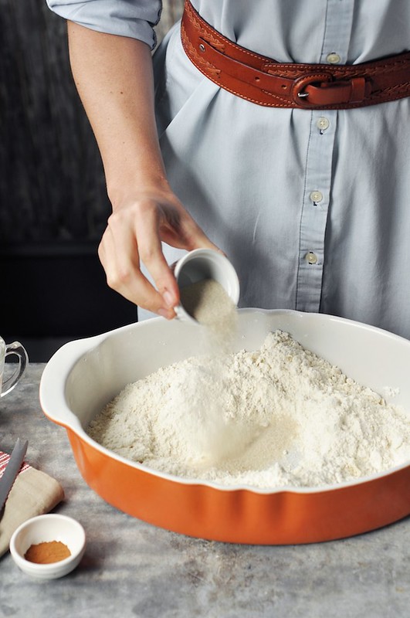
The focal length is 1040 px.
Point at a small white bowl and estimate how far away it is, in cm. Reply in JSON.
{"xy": [48, 534], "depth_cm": 89.7}
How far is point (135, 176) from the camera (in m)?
1.04
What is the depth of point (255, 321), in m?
1.15
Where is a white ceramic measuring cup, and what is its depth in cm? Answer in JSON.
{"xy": [205, 270], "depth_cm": 101.9}
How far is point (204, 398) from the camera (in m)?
1.06
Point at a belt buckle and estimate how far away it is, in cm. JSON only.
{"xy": [329, 91], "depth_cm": 106.3}
